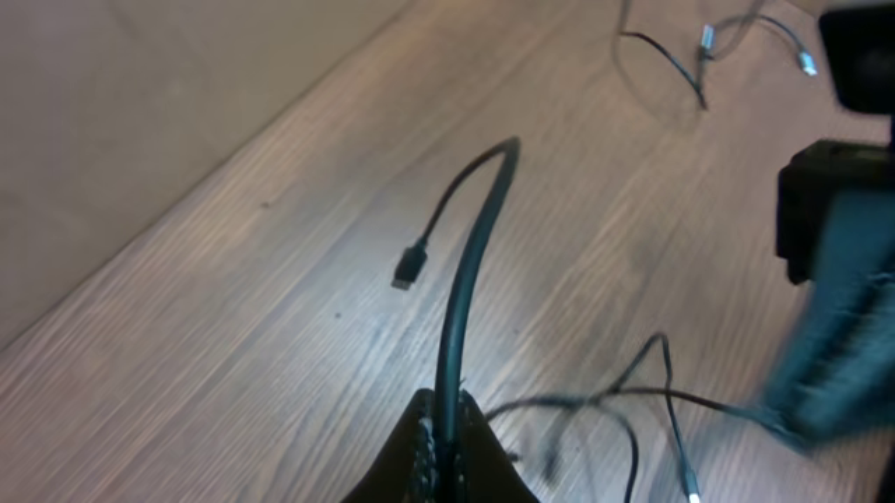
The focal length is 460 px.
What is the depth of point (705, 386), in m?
0.468
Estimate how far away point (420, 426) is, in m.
0.075
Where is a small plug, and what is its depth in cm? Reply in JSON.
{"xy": [414, 256], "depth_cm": 49.1}
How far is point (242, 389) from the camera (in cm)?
42.7
